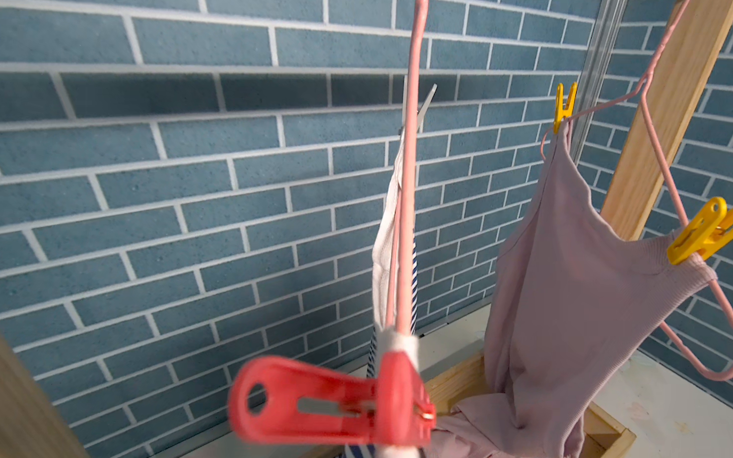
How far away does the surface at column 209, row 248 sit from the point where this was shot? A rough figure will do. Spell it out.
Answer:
Four hundred twenty-five millimetres.
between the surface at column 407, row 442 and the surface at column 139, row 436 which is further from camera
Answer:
The surface at column 139, row 436.
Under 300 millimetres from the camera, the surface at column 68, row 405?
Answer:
No.
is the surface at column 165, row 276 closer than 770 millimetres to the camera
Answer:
Yes.
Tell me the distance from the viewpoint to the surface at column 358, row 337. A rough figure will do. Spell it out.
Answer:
Six hundred nineteen millimetres.
